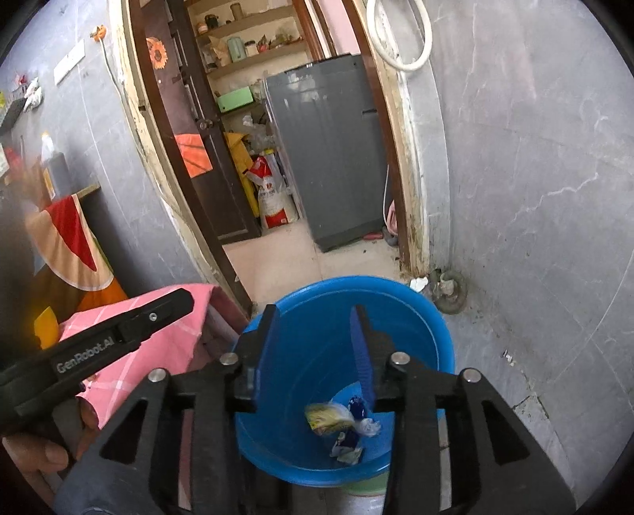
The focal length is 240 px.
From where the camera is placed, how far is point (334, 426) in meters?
0.347

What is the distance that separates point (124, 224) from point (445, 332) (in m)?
0.862

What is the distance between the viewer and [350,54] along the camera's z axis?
0.762 m

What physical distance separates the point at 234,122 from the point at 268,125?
0.276 metres

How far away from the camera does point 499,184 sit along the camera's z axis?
0.430 metres

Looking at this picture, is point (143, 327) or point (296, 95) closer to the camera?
point (143, 327)

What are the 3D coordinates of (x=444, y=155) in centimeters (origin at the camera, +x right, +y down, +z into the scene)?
(39.7, -29.1, 61.4)

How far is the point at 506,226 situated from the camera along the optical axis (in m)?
0.447

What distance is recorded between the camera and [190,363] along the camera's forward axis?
8.44 inches

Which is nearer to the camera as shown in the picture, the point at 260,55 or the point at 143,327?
the point at 143,327

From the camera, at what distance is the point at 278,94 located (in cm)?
80.2

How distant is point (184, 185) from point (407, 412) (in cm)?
80.4

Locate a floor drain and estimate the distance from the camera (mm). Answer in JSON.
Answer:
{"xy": [447, 292], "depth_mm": 742}

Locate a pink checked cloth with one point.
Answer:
[158, 336]

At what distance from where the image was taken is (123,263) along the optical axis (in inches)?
26.45

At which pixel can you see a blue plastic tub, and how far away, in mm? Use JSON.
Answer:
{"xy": [436, 316], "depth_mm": 230}

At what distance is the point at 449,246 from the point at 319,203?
0.572 m

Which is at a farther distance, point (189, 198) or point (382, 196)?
point (382, 196)

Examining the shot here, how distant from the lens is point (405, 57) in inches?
18.44

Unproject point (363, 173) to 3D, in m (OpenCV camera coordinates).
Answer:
(0.221, -0.344, 1.018)
